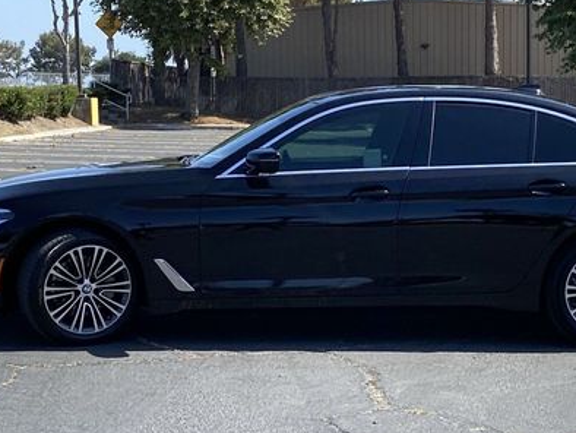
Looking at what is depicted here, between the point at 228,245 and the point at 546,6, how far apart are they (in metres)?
32.8

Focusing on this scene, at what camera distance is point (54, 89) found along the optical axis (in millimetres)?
38714

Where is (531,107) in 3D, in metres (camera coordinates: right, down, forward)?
(1.59, -0.71, 6.93)

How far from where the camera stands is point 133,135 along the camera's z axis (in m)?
36.1

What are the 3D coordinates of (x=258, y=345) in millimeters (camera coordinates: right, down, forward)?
(-193, 833, 6865)

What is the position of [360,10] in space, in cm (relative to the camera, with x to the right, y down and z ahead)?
(376, -1065, 5547)

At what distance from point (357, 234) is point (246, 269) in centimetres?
73

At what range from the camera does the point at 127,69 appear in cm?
5507

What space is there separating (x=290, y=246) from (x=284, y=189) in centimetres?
36

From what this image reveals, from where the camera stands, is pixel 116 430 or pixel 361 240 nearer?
pixel 116 430

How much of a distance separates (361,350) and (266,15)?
3856cm

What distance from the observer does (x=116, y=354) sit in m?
6.65

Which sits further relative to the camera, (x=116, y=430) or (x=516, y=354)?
(x=516, y=354)

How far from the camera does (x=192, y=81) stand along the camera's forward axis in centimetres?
4740

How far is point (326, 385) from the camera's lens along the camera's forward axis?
599 cm

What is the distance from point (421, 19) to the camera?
54.8 metres

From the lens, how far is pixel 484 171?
678 centimetres

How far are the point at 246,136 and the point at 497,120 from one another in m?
1.64

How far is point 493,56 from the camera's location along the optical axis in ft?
166

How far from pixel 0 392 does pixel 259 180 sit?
2000mm
